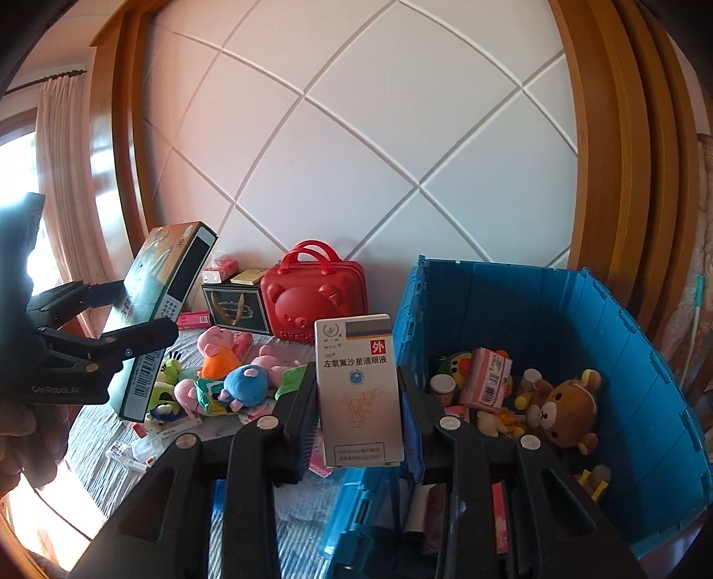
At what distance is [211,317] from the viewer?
3.107 feet

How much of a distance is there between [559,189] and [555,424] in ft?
1.96

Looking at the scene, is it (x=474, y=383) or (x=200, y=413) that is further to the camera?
(x=200, y=413)

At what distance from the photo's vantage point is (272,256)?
2.939 ft

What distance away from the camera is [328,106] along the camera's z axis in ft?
2.02

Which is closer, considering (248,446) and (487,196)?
(248,446)

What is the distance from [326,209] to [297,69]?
0.46 m

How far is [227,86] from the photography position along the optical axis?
2.056 ft

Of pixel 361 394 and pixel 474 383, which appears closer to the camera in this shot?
pixel 361 394

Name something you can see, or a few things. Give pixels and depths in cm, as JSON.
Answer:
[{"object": "blue crate", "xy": [556, 311], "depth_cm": 52.2}, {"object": "small white eye-drop box", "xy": [356, 392], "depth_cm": 10.1}, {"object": "black box", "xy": [235, 303], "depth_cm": 86.9}, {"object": "red bear case", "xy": [311, 293], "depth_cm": 71.6}, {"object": "brown teddy", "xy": [566, 409], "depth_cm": 33.4}]

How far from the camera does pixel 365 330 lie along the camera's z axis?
0.357 feet

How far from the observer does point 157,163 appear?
82.4 centimetres

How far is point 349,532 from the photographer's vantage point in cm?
13.2

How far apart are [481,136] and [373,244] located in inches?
17.28

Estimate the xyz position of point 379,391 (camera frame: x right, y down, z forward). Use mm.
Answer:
(9, 34, 101)

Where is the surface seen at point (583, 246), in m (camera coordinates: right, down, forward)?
(0.568, -0.140, 0.500)

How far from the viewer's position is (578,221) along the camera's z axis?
19.69 inches

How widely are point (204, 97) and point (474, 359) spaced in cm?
115.4
